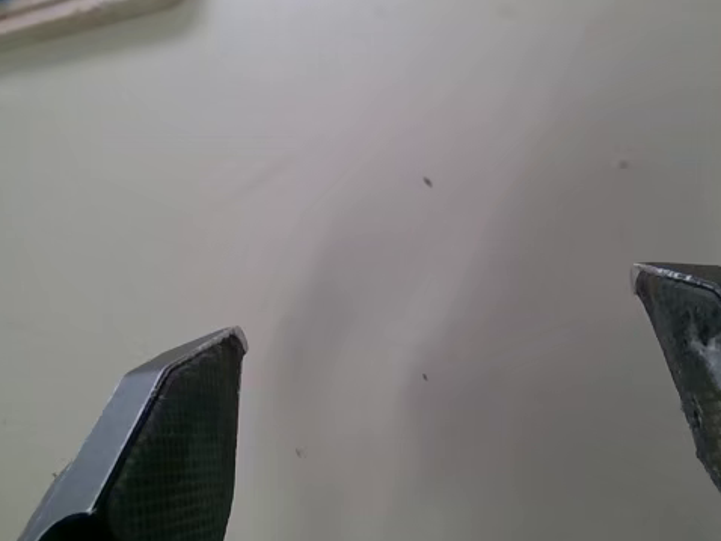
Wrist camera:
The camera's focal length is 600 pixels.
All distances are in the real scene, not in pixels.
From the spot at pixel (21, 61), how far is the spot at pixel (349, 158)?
0.125 m.
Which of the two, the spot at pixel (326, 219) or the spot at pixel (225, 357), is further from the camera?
The spot at pixel (326, 219).
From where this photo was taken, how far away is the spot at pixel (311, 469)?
0.117 m.
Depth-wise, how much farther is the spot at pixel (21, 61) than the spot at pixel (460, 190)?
0.063 m.
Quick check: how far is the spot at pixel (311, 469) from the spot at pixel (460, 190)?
0.068 m.
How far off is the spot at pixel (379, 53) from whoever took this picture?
0.152 m.
